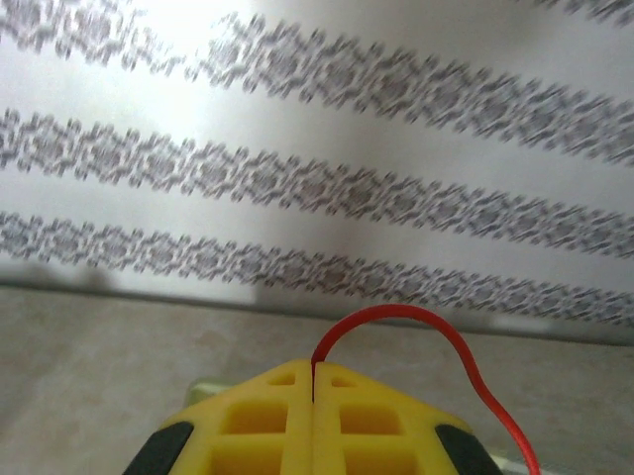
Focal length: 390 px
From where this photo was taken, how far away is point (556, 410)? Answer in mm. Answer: 532 millimetres
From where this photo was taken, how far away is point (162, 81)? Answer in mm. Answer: 392 millimetres
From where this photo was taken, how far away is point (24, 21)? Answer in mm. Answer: 353 millimetres
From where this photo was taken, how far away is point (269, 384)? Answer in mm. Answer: 79 millimetres
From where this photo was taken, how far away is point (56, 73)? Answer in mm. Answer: 381 millimetres
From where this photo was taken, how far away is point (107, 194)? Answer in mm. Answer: 463 millimetres
